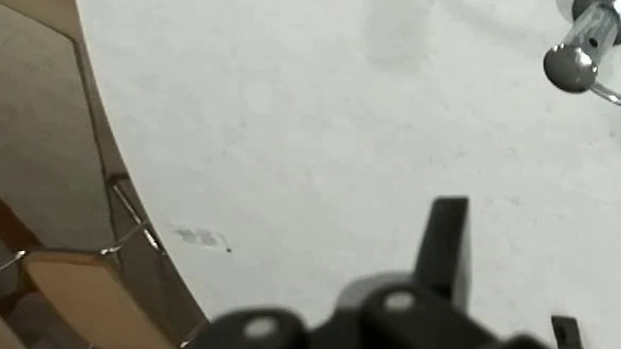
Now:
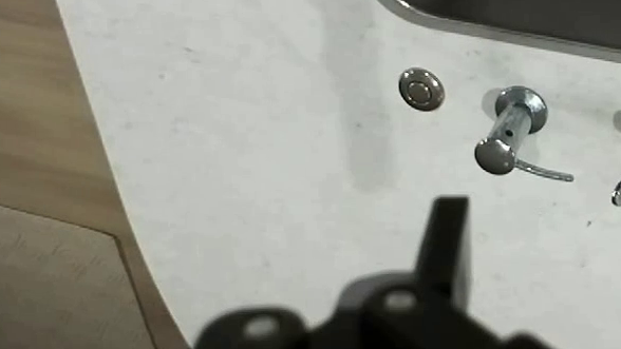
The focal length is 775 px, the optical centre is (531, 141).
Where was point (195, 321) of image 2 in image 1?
[149, 168]
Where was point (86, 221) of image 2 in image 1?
[42, 17]
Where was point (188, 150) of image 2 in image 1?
out of view
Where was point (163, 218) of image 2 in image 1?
[126, 46]
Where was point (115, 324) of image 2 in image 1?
[62, 130]
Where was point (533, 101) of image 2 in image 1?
out of view
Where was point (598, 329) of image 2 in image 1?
[619, 283]
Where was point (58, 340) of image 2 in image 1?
[0, 134]
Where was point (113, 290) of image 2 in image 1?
[64, 95]
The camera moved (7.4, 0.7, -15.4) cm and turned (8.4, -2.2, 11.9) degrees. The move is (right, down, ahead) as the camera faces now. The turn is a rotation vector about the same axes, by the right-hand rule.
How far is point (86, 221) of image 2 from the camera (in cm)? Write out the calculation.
Match in image 1: (42, 17)
Lens distortion: small
With the camera's turn undone = (42, 17) rotated by (-8.4, 2.2, -11.9) degrees = (81, 230)
Disparity in y = 230 - 221 = 9 px, too small to triangulate
Depth ≈ 282.5 cm
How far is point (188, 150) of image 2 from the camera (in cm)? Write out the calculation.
Match in image 1: out of view, so can't triangulate
Depth ≈ 90.6 cm
